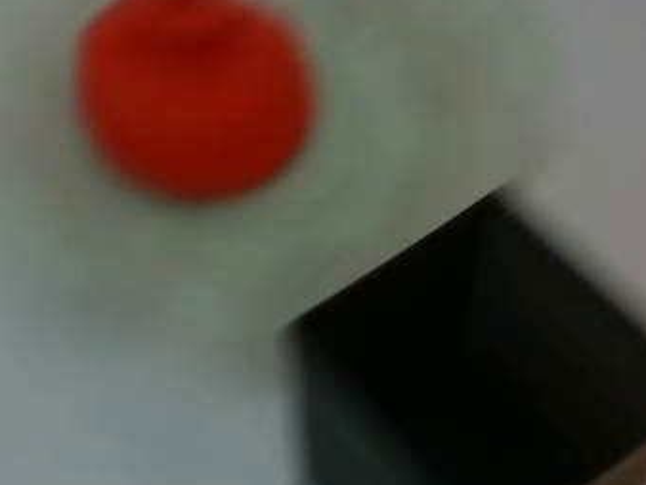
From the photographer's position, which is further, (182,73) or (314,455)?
(182,73)

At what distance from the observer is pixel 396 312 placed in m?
0.310

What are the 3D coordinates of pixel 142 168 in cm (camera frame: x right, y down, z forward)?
(-6.4, -2.6, 40.8)

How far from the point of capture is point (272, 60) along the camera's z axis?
40.0 cm

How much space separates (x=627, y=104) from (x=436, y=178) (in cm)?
8.5

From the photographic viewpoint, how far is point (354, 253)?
409 mm

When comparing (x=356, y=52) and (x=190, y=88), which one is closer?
(x=190, y=88)

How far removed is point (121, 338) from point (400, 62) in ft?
0.494

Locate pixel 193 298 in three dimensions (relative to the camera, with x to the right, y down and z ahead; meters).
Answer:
(-0.045, 0.020, 0.404)

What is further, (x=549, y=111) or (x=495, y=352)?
(x=549, y=111)

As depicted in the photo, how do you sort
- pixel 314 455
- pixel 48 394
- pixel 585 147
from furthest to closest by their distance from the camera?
pixel 585 147 → pixel 48 394 → pixel 314 455

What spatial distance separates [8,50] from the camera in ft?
1.372

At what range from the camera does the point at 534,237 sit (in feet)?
0.970

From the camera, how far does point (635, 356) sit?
11.42 inches

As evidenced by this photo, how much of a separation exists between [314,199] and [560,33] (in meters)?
0.126

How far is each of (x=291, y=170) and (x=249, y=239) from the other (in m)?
0.034

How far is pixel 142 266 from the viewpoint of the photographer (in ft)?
1.349

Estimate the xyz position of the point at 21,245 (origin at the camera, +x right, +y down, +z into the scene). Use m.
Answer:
(-0.110, 0.001, 0.418)

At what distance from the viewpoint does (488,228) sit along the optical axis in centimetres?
30.5

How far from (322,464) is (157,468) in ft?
0.224

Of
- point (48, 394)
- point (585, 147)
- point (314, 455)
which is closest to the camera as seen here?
point (314, 455)

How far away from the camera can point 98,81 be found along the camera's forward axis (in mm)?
406

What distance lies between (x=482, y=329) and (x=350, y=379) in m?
0.047
